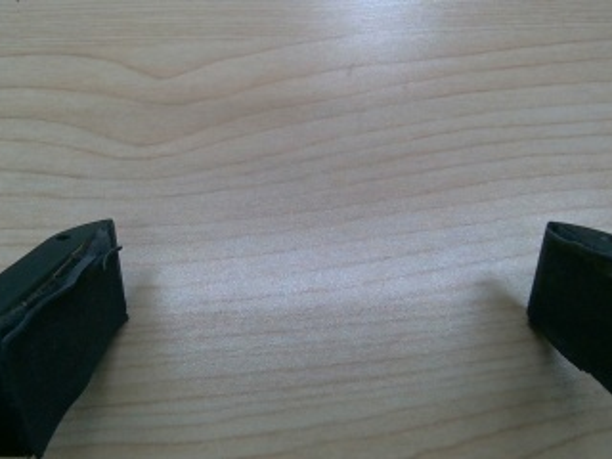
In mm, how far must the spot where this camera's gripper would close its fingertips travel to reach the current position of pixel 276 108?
48

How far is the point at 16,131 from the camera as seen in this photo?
0.392ft

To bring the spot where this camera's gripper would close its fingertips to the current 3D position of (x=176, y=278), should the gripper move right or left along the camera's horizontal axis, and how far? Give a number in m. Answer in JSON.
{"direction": "left", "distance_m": 0.036}

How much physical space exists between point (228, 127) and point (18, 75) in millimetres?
72

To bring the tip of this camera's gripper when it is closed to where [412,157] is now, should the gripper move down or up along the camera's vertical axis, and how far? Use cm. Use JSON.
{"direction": "up", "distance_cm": 2.8}

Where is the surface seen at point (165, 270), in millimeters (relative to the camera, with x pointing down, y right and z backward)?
(11, -36, -105)

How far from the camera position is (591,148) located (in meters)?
0.124

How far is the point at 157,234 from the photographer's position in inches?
4.27

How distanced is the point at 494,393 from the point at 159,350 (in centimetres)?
7.8

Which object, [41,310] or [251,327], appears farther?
[251,327]

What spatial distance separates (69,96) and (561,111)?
0.151m

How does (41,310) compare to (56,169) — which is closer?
(41,310)

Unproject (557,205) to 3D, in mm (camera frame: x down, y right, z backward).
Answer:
(-7, 68, -116)

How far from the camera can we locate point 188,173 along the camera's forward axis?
11.6cm

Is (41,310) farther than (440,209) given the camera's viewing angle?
No

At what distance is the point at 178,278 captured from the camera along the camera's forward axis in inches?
4.09

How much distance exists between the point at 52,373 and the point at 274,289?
0.052 metres

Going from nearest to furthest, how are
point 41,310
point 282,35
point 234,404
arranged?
point 41,310
point 234,404
point 282,35

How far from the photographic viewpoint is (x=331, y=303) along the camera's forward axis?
0.338 ft

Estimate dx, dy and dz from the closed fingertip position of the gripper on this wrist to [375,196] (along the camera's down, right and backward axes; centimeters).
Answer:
(-1.7, 1.6, -0.2)

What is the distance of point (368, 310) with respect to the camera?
10.3 cm

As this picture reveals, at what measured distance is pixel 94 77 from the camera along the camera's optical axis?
0.128m

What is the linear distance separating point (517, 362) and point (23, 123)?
15.0 cm

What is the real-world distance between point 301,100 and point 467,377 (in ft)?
0.290

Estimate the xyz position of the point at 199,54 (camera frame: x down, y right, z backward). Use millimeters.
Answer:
(-57, -35, -133)

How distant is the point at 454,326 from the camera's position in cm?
10.2

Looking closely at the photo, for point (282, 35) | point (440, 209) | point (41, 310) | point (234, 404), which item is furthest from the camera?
point (282, 35)
